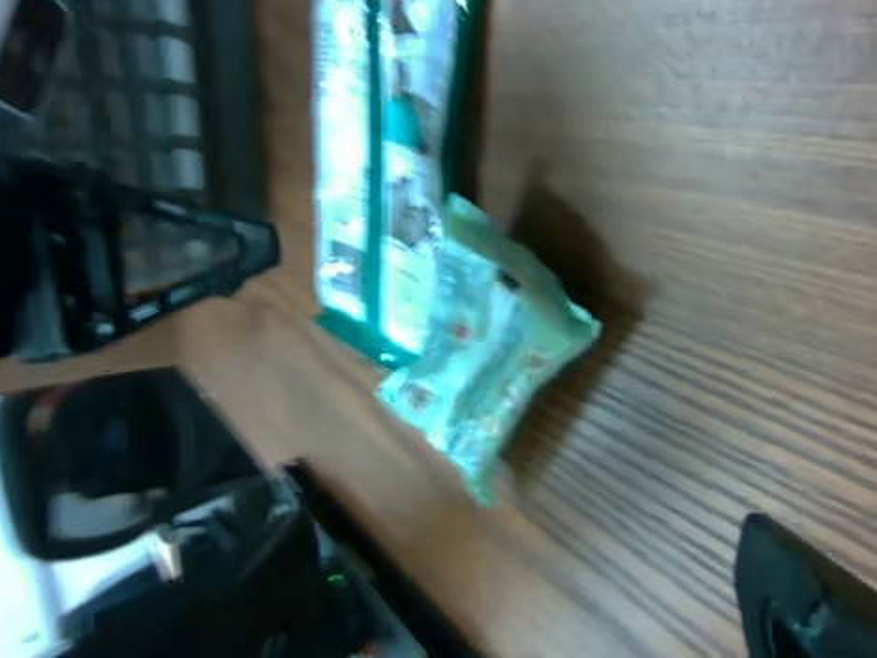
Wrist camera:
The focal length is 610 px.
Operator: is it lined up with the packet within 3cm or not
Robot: no
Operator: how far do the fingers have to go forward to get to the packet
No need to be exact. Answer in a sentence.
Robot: That'd be 14cm.
